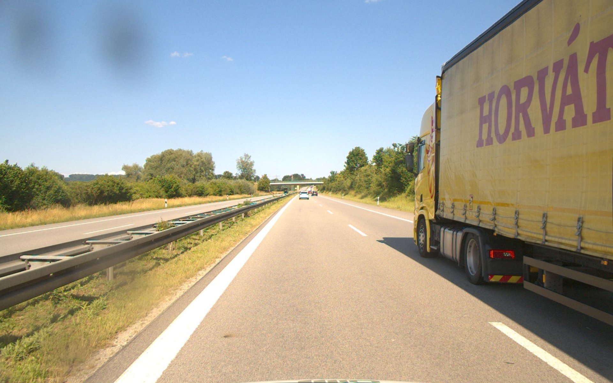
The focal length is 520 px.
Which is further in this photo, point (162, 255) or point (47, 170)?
point (47, 170)

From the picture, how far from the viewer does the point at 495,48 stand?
26.3 feet

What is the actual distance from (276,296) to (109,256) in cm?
246

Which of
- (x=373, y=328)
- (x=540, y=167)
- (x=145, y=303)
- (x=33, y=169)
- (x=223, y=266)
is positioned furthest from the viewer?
(x=33, y=169)

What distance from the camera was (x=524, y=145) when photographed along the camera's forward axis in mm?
6906

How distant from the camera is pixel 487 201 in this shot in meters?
8.10

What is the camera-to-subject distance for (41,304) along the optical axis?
679cm

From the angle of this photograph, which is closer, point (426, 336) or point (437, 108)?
point (426, 336)

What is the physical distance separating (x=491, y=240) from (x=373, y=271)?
2.46 meters

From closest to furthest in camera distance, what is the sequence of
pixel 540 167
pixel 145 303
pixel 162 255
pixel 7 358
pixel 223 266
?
pixel 7 358 → pixel 540 167 → pixel 145 303 → pixel 223 266 → pixel 162 255

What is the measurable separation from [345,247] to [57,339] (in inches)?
375

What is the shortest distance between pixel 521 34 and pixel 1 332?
7.31m

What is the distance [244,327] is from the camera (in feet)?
18.8

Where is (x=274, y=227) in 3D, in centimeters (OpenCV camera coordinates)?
(-155, 154, 2159)

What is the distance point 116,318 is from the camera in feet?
19.5

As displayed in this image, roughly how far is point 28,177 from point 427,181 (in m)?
46.8

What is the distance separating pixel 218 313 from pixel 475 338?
3.03 m

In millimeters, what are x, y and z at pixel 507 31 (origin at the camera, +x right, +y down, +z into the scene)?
(2892, -2208, 7595)

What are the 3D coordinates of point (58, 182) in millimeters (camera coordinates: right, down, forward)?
(-25152, -607, 51307)

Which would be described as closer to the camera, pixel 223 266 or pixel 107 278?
pixel 107 278

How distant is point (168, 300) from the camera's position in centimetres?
712

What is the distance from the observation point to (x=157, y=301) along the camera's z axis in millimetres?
6978

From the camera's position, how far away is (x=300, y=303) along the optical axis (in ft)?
23.0
